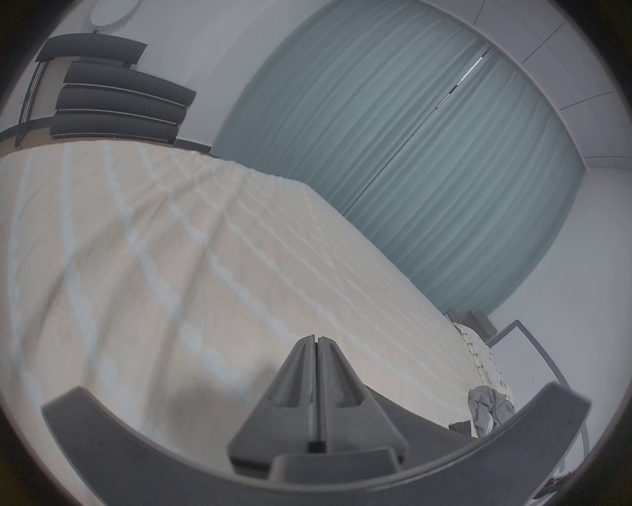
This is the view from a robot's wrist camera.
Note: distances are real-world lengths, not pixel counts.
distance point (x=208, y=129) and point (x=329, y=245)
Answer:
85.3 inches
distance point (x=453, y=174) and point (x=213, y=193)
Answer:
63.2 inches
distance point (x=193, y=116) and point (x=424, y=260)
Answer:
105.5 inches
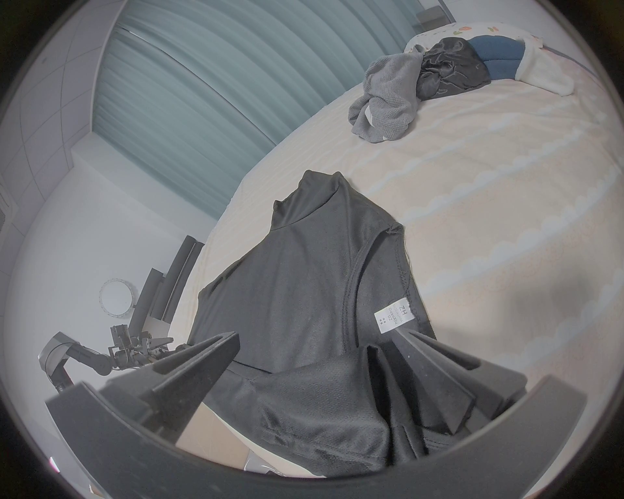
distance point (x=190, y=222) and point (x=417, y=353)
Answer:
112.9 inches
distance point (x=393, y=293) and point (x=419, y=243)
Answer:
2.1 inches
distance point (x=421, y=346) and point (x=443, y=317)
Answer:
2.4 inches
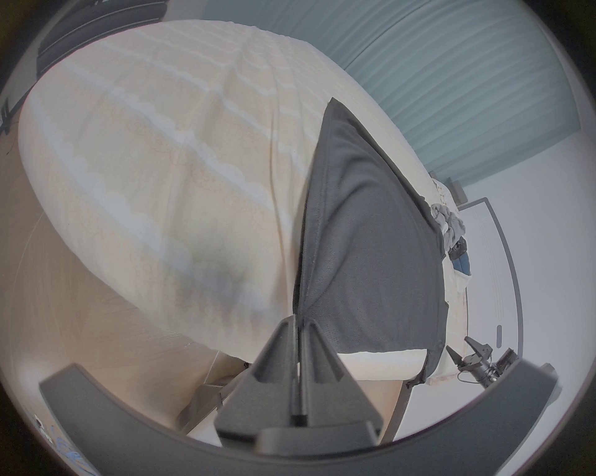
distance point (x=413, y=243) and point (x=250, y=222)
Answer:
12.3 inches
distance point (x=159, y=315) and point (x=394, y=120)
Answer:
72.6 inches
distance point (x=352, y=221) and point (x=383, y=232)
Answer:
2.9 inches
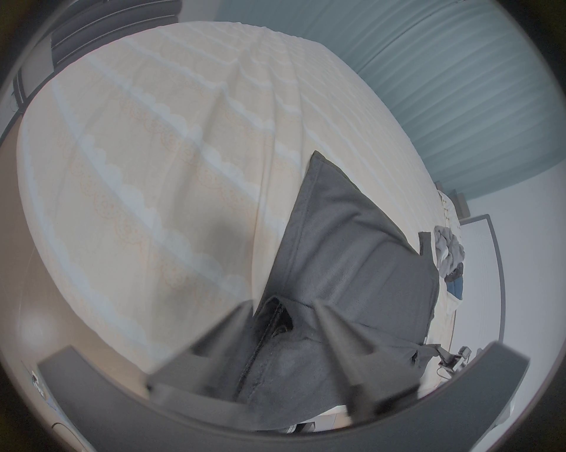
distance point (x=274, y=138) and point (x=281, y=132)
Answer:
0.7 inches
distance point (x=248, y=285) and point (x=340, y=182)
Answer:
6.1 inches
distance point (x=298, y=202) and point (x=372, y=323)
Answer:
7.3 inches
